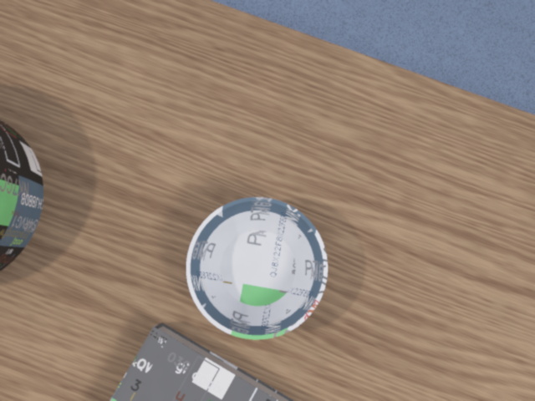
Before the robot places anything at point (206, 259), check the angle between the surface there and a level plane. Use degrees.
65
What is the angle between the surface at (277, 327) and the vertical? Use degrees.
14
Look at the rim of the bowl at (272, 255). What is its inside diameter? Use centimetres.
10.3
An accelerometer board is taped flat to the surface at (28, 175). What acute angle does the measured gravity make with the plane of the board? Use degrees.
2
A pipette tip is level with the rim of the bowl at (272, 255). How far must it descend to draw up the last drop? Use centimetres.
4.7
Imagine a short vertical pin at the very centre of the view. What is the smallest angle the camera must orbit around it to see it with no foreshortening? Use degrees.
82
